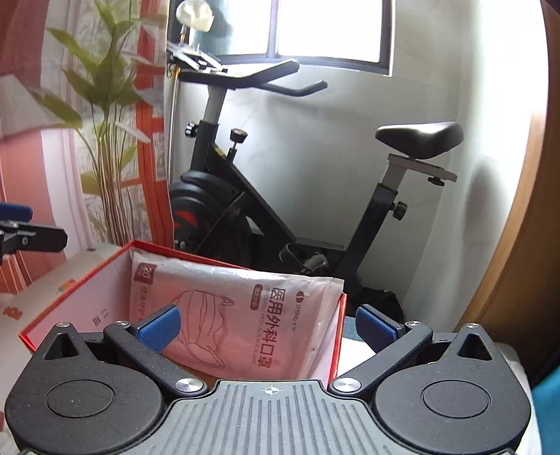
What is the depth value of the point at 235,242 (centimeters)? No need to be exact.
89
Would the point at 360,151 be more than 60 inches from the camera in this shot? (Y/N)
N.
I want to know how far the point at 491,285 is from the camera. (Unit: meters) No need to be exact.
0.38
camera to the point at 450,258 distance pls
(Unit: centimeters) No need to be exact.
68
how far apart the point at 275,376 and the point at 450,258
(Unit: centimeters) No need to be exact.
66
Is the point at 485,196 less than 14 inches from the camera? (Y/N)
N.
